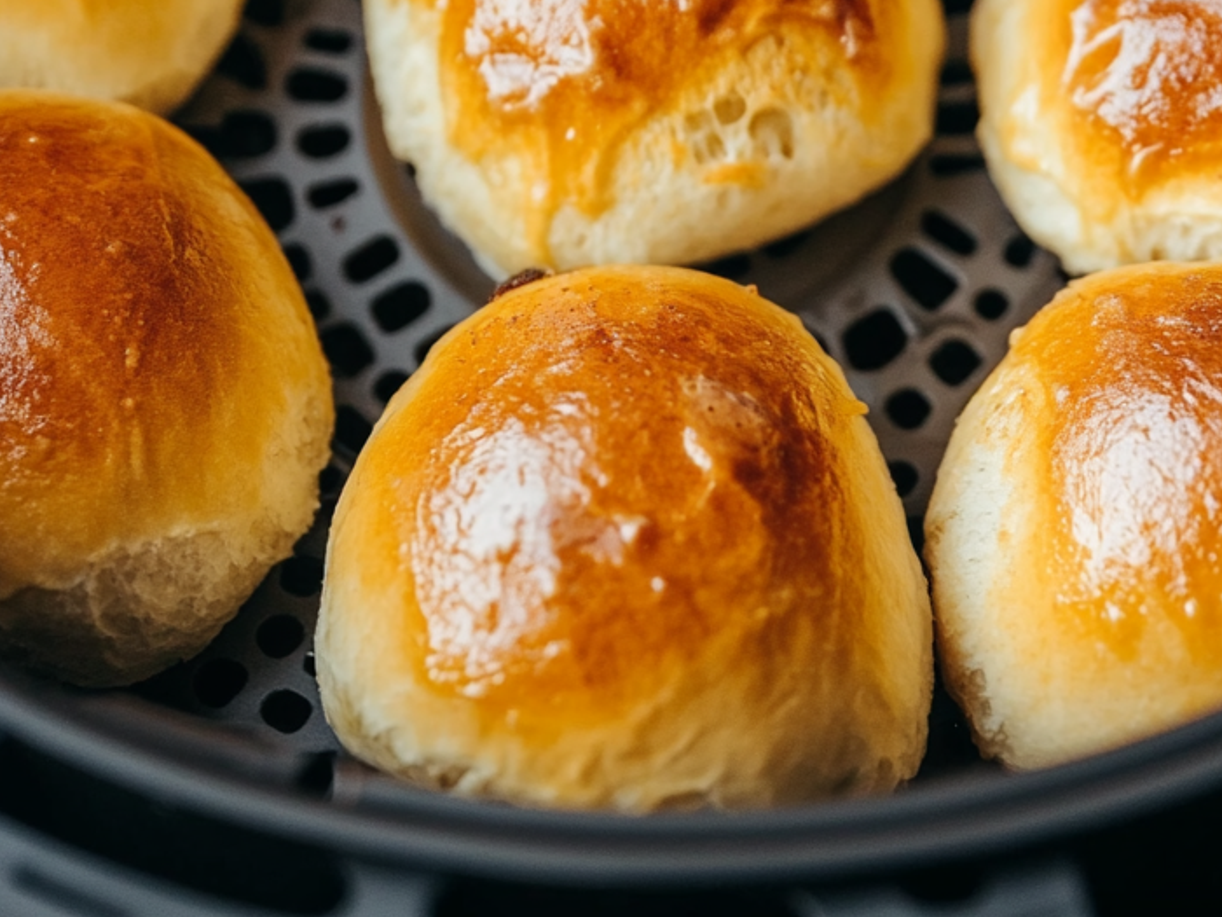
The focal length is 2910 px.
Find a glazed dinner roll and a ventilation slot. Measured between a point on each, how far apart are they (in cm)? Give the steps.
Glazed dinner roll: at (629, 563), depth: about 30.8 cm
Ventilation slot: at (157, 835), depth: about 27.2 cm
Difference in the image plane: about 4.8 cm
Depth difference = 30.8 - 27.2 = 3.6 cm
Total distance = sqrt(difference in the image plane^2 + depth difference^2) = sqrt(4.8^2 + 3.6^2) = 6.0 cm
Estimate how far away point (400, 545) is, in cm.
32.0
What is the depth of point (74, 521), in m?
0.32
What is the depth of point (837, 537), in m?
0.32
